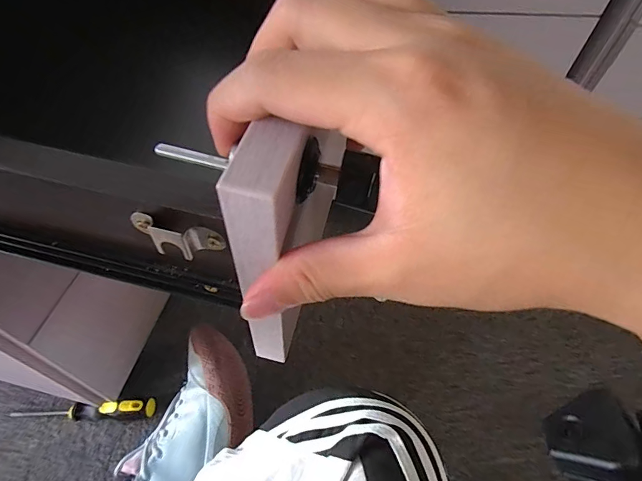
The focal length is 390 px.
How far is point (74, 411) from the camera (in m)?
0.512
